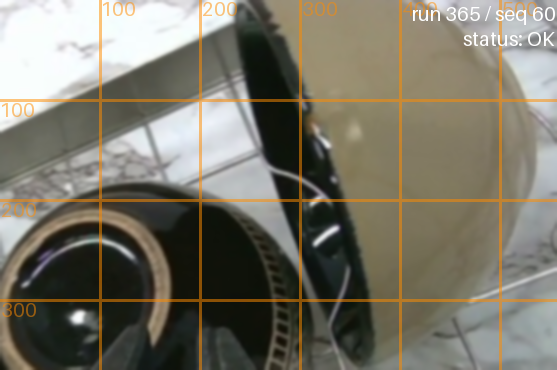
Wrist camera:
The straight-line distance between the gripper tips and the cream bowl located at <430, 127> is 3 in.
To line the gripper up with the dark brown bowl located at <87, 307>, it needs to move 1 in left.
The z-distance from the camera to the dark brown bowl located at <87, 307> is 7 in.
